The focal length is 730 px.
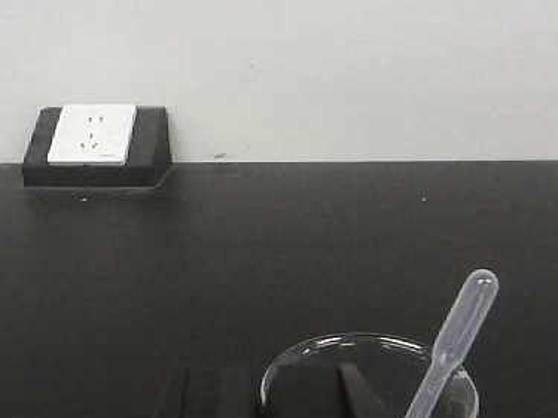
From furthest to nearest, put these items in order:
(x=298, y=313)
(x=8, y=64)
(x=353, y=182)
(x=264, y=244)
(x=8, y=64) > (x=353, y=182) > (x=264, y=244) > (x=298, y=313)

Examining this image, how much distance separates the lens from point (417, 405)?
0.277 meters

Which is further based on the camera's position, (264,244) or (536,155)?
(536,155)

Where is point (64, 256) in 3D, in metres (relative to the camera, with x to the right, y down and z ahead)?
(-0.178, 0.040, 0.601)

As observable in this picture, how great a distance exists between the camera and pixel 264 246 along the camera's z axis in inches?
24.09

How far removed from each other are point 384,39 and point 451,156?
0.151m

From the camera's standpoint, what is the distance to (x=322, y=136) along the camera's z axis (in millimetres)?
822

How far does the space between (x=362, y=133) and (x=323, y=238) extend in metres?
0.228

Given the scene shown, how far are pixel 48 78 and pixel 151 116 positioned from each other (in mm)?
125

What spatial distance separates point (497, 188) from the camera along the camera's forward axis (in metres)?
0.732

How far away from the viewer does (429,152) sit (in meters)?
0.820

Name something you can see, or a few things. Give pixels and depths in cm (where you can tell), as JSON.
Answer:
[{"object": "transparent chemical", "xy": [454, 415]}, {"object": "whitish dropper", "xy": [456, 339], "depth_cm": 26.7}]

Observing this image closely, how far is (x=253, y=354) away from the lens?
1.490 ft

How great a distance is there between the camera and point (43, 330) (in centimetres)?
48.9

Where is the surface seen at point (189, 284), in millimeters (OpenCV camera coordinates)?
(-67, 57, 548)

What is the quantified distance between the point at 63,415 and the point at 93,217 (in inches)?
12.02

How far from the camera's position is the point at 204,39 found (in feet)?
2.597
